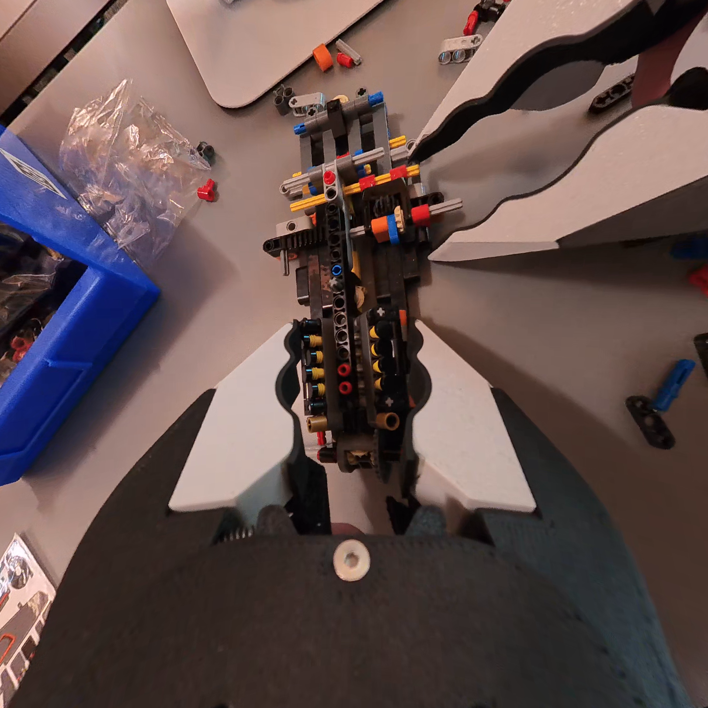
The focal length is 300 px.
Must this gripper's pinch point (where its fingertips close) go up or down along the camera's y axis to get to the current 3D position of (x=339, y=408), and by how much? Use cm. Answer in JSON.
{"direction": "down", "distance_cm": 4.1}

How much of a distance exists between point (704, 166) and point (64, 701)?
0.160m

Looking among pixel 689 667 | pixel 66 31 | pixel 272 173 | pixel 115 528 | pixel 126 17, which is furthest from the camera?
pixel 66 31

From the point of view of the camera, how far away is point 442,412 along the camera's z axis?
0.272 ft

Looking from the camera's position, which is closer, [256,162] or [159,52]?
[256,162]

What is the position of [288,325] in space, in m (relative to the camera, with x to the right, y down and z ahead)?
(-0.028, -0.012, 0.126)

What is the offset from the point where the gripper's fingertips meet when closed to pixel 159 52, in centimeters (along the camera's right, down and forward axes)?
(-16.1, -23.4, 9.4)

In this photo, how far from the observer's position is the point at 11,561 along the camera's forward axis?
0.220 meters

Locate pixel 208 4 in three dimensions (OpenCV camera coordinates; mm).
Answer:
(-113, -272, 231)

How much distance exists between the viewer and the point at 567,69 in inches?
4.51

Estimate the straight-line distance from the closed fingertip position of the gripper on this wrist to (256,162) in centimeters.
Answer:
14.5

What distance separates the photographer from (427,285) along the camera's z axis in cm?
16.4

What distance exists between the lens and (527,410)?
0.472ft

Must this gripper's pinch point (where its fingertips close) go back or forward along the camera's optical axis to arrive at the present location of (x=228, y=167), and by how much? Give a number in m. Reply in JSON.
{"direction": "forward", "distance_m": 0.060}

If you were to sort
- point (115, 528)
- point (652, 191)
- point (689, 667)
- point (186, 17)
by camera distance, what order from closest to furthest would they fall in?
point (115, 528) < point (652, 191) < point (689, 667) < point (186, 17)

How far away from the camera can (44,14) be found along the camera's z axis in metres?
0.299

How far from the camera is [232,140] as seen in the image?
0.214 metres

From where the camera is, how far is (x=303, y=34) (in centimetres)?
20.4

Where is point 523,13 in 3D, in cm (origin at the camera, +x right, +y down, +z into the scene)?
(5.6, -11.3, 9.8)

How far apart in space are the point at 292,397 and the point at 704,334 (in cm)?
17.4

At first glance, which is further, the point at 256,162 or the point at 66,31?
the point at 66,31

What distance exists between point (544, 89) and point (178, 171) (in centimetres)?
22.7

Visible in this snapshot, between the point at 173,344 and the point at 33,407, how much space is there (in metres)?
0.082

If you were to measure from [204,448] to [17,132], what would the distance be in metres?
0.427

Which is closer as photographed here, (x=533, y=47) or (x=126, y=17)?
(x=533, y=47)

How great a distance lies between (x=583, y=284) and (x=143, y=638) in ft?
0.619

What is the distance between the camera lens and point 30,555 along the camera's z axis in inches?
8.49
